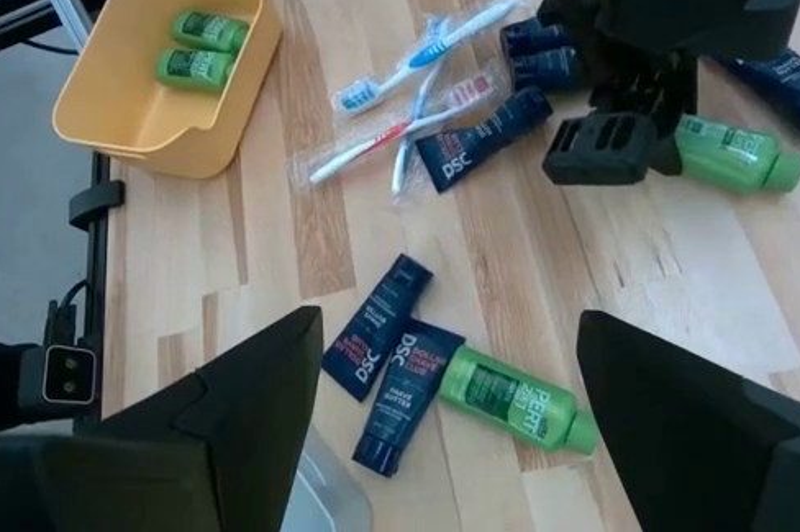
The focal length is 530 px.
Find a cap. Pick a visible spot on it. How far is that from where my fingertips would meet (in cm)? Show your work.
Where the fingertips would meet: pixel (453, 330), depth ~ 10.9 cm
Cap: pixel (787, 169), depth ~ 32.4 cm
Ahead = object depth - fingertip depth = 32.4 - 10.9 = 21.5 cm
Right of the fingertips ~ 22.6 cm
Down from the fingertips ~ -6.2 cm
Straight-line distance = sqrt(ahead**2 + right**2 + down**2) = sqrt(21.5**2 + 22.6**2 + (-6.2)**2) = 31.8 cm
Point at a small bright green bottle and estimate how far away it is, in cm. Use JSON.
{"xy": [205, 31], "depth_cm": 49.6}
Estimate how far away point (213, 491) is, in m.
0.061
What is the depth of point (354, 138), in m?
0.446
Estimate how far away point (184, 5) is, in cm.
51.5
